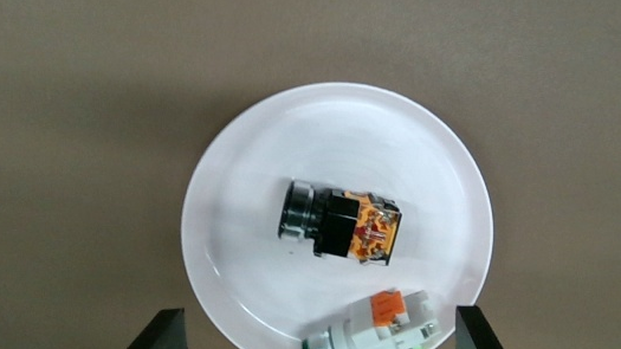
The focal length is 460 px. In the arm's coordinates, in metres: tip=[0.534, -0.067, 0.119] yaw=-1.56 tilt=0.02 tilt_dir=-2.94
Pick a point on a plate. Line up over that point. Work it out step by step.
Plate: pixel (360, 137)
Going straight down, the gripper lands at: (328, 231)
Error right in the image ≈ 0.020 m
Error up in the image ≈ 0.050 m
Image right, in the arm's axes = (cos(yaw), sin(yaw)) = (cos(-1.56), sin(-1.56)) = (0.011, -1.000)
Image up, in the arm's axes = (-sin(yaw), cos(yaw)) = (1.000, 0.011)
Move = error right × image right + error up × image up = 0.020 × (0.011, -1.000) + 0.050 × (1.000, 0.011) = (0.050, -0.019) m
New position = tip + move = (0.534, -0.067) + (0.050, -0.019) = (0.584, -0.086) m
Distance to move = √(0.050² + (-0.019)²) = 0.053 m
Lined up already (within 0.02 m)? 0.053 ≥ 0.02, so no
